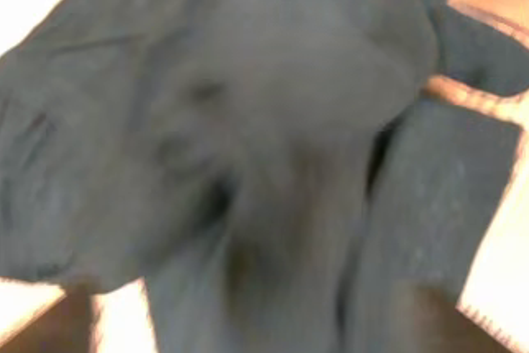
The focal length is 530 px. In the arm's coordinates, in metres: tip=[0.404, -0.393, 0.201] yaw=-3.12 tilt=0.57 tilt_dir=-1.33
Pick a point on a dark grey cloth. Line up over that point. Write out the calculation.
Dark grey cloth: at (217, 155)
Going straight down, the gripper lands at: (302, 222)
Gap right in the picture ≈ -0.046 m
Gap up in the picture ≈ 0.036 m
Picture right, in the arm's axes = (cos(yaw), sin(yaw)) = (cos(-3.12), sin(-3.12)) = (-1.000, -0.022)
Picture up, in the arm's axes = (-sin(yaw), cos(yaw)) = (0.022, -1.000)
Move = gap right · picture right + gap up · picture up = -0.046 · (-1.000, -0.022) + 0.036 · (0.022, -1.000) = (0.047, -0.035) m
Target = tip + move = (0.404, -0.393) + (0.047, -0.035) = (0.451, -0.428) m
Length of the move = √(0.047² + (-0.035)²) = 0.059 m
Already lined up (within 0.02 m)? 0.059 ≥ 0.02, so no
